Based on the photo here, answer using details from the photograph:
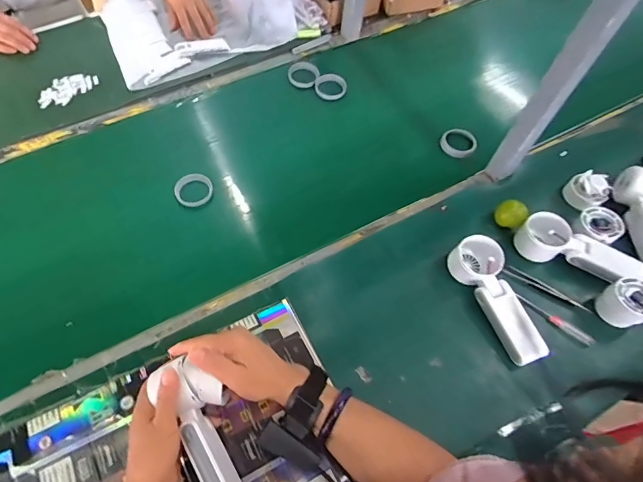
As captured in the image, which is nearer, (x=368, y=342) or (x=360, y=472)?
(x=360, y=472)

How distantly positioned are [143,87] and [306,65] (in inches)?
12.34

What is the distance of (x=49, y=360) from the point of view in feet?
1.921

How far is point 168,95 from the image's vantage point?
2.449ft

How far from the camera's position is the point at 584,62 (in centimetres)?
49.6

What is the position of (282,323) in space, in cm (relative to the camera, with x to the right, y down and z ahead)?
(-5.3, 10.9, 54.0)

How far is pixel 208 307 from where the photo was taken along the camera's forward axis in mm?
551

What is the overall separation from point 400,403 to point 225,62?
68.1 centimetres

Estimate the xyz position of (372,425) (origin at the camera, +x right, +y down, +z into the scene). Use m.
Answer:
(0.053, 0.195, 0.442)

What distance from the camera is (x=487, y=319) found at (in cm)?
56.3

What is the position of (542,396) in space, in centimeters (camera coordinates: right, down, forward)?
(26.3, 18.7, 52.0)

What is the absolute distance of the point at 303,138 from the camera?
1.015 m

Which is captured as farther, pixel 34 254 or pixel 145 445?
pixel 34 254

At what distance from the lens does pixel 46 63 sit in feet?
2.497

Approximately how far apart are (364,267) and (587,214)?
31.9 cm

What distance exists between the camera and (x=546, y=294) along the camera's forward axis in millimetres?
584

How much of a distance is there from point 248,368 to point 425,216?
0.365 meters

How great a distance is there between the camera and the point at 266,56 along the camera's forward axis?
82.3 cm

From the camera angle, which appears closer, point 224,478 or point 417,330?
point 224,478

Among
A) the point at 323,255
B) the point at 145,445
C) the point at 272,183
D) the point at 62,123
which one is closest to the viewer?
the point at 145,445

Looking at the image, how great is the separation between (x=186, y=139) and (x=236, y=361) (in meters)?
0.468

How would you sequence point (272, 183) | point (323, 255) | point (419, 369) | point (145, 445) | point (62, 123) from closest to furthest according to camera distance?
point (145, 445) → point (419, 369) → point (323, 255) → point (62, 123) → point (272, 183)

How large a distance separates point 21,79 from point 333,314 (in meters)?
0.737
